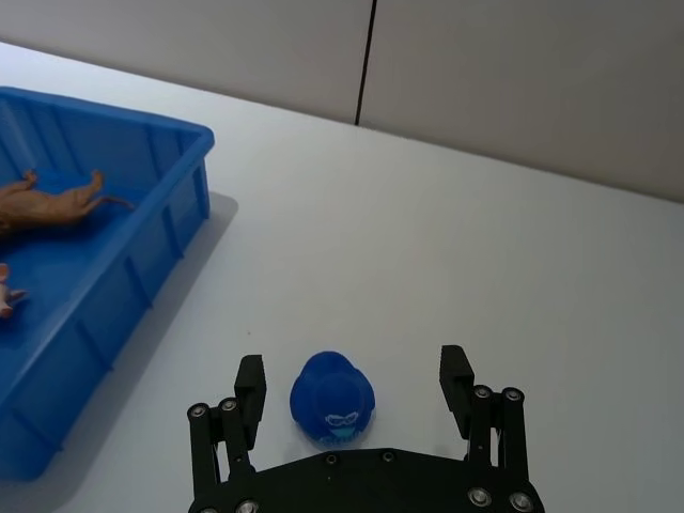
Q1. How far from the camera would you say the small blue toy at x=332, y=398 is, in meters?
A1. Roughly 0.22 meters from the viewpoint.

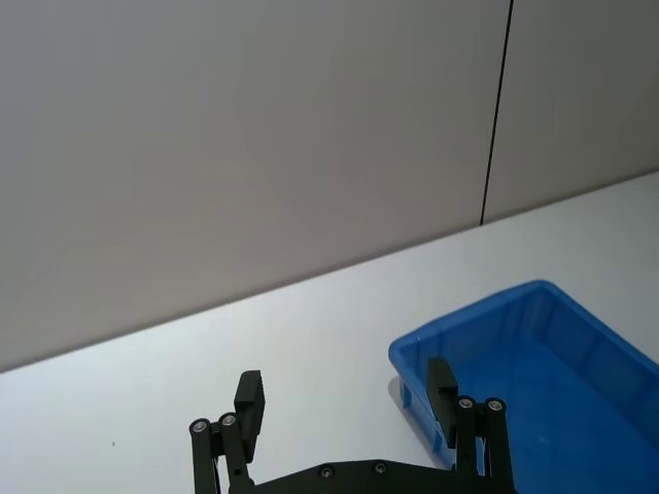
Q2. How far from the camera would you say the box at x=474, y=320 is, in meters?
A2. Roughly 0.36 meters from the viewpoint.

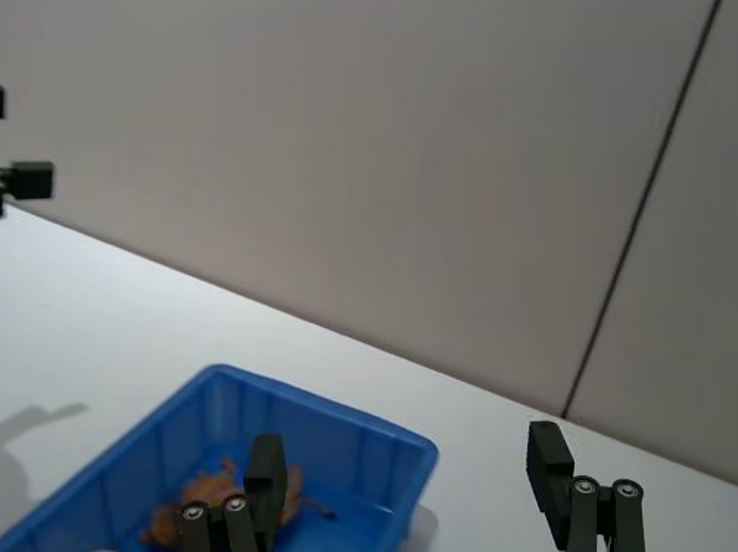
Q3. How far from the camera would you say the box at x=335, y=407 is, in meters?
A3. Roughly 0.40 meters from the viewpoint.

